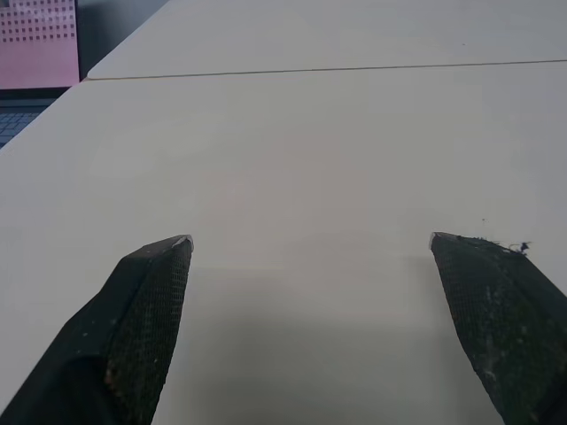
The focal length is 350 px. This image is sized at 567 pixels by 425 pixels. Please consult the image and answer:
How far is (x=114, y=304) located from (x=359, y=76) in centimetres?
20.1

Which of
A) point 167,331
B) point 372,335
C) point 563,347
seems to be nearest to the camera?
point 563,347

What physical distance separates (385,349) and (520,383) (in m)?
0.037

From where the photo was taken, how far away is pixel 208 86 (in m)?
0.240

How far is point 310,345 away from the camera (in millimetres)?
102

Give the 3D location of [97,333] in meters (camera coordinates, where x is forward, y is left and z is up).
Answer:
(0.058, 0.031, -0.020)

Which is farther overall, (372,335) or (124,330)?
(372,335)

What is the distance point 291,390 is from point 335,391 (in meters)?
0.012

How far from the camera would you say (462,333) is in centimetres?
8.2

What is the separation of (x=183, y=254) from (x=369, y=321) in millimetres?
58

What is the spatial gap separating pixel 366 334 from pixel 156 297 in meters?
0.061

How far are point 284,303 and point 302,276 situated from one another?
0.012 meters

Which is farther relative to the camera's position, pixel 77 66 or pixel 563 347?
pixel 77 66

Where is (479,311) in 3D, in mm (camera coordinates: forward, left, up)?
(76, -43, -21)

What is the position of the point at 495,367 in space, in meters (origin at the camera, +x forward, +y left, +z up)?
(0.070, -0.043, -0.031)

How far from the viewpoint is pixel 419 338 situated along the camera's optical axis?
0.095m

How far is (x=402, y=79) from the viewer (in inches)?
8.16

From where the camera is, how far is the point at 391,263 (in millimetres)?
116

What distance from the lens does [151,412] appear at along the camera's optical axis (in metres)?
0.069

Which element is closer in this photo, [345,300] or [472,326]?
[472,326]

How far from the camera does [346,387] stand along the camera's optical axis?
0.304ft

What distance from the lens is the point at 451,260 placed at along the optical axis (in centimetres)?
8.8

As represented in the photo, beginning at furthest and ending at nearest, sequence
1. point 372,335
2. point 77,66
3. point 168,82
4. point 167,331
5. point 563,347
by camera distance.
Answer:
point 77,66 → point 168,82 → point 372,335 → point 167,331 → point 563,347
